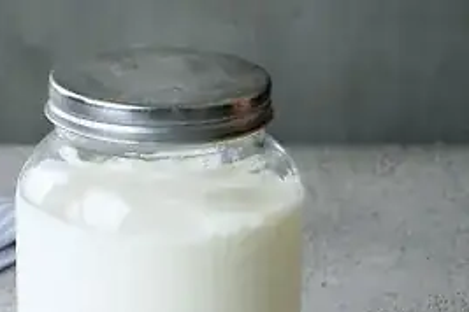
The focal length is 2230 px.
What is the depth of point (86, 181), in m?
0.898
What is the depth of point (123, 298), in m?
0.886
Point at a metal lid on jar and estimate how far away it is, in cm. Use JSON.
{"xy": [160, 95], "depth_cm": 88.2}
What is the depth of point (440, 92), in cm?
135.6
